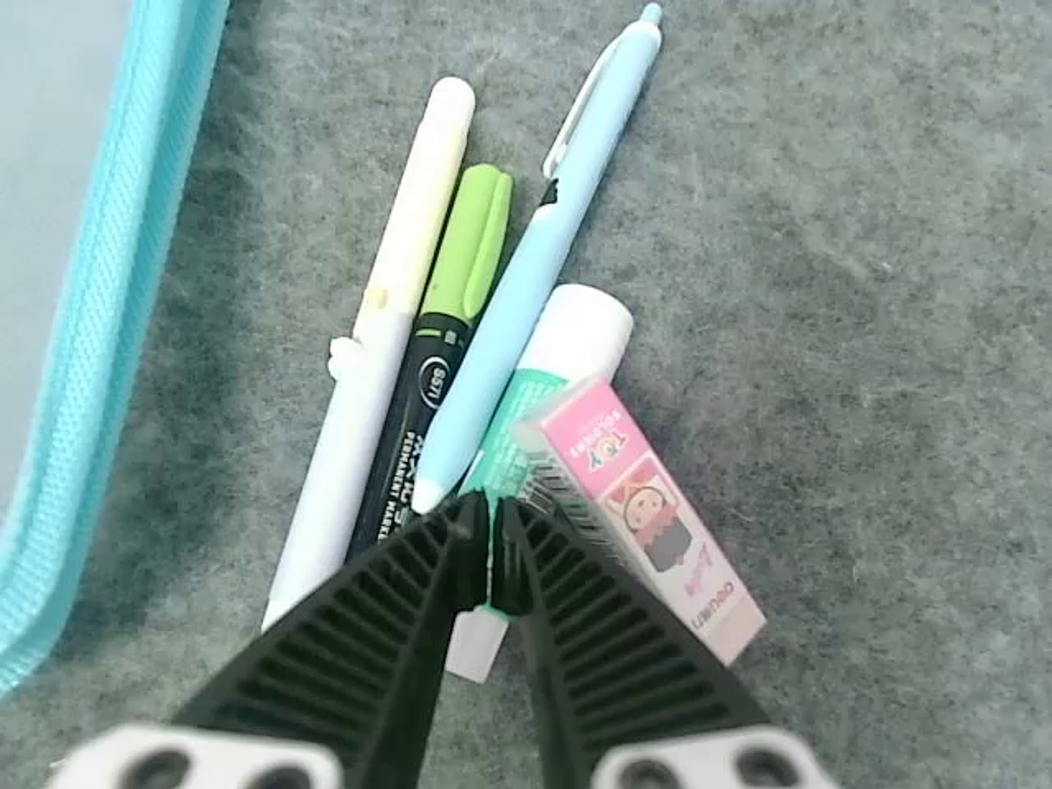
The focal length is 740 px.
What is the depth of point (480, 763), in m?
0.144
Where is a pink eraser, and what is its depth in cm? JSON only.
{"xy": [589, 452], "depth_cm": 13.3}
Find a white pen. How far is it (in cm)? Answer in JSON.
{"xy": [367, 360], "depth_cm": 15.8}
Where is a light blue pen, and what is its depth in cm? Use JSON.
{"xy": [585, 140], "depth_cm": 18.0}
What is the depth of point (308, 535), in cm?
14.9
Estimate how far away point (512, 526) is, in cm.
12.1
